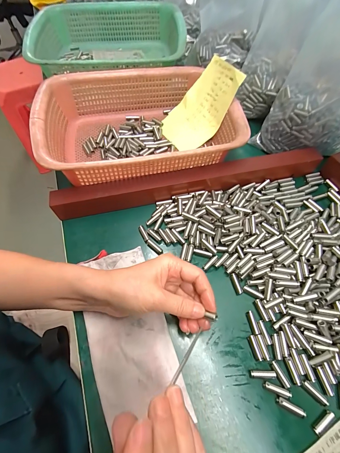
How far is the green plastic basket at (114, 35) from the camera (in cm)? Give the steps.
Opposite edges: (23, 43), (186, 28)
Real span ≈ 34.2 cm
Apparent span = √((186 − 23)² + (43 − 28)²) = 164 px
Focal length ≈ 230 px
Depth = focal length × real span / apparent span = 230 × 34.2 / 164 = 48.0 cm
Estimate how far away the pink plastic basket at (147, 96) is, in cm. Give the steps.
Opposite edges: (29, 137), (239, 102)
Real span ≈ 33.8 cm
Apparent span = √((239 − 29)² + (137 − 102)²) = 213 px
Depth = focal length × real span / apparent span = 230 × 33.8 / 213 = 36.5 cm
